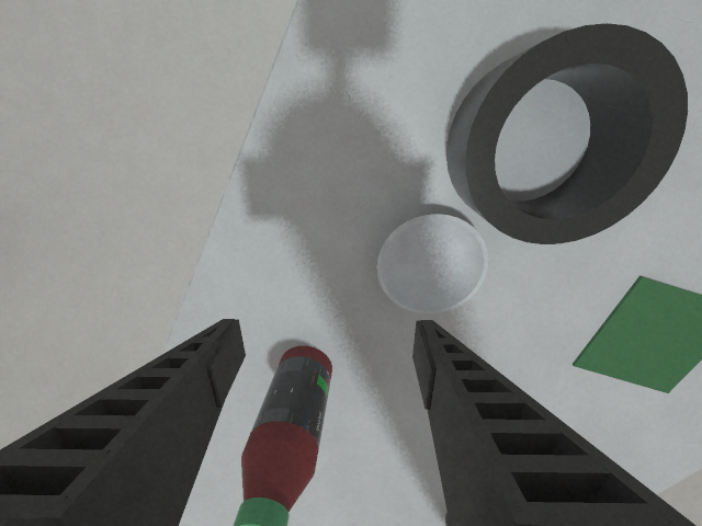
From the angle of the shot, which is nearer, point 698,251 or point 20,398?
point 698,251

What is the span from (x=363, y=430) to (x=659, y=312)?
0.920ft

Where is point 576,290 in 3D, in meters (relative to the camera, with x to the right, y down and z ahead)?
(0.179, 0.022, 0.243)

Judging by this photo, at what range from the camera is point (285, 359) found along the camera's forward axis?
0.27m

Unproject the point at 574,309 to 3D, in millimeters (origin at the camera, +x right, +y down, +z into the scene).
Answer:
(182, 38, 250)

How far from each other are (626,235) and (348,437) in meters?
0.31

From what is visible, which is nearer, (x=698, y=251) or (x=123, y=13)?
(x=698, y=251)

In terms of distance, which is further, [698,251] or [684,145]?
[698,251]

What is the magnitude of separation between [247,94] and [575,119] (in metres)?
1.09

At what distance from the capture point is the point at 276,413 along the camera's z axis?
216 mm

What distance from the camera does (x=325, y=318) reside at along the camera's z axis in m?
0.27

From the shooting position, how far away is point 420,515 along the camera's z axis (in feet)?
1.23

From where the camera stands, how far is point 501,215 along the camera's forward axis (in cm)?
17.6

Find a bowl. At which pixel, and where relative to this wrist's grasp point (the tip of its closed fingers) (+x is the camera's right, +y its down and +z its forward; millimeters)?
[432, 263], offset (72, -28, 124)

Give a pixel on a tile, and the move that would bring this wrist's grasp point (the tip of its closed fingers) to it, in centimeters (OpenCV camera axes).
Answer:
(648,336), offset (25.4, 3.3, 13.8)

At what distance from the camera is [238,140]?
3.612 ft

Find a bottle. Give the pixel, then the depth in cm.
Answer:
[285, 438], 19.9 cm

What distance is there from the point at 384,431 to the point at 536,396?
0.500 feet

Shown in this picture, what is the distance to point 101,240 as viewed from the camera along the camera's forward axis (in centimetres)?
129.9

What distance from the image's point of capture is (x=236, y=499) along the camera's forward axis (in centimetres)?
38.7
